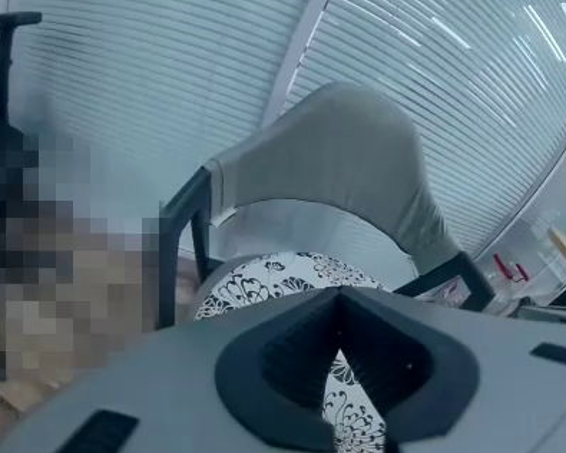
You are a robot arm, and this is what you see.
### Along the viewing direction, how far away is the surface at x=214, y=68? Round it. Write numbers in words.
forty-four centimetres

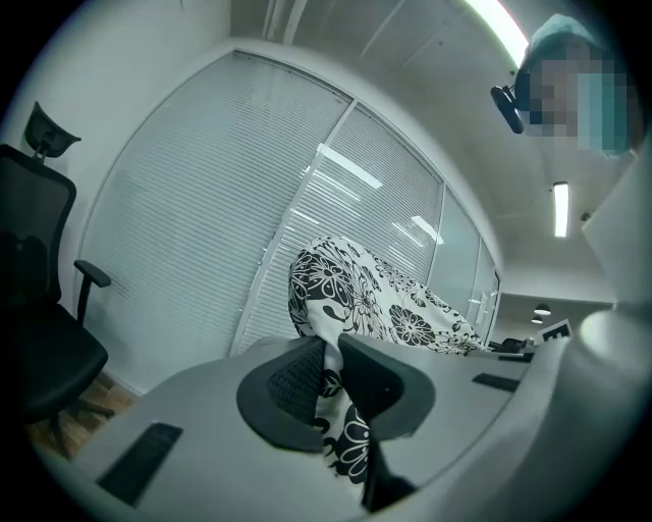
### Along the viewing direction, how far away is the surface at x=282, y=187? Round it. Write numbers in words.
forty-three centimetres

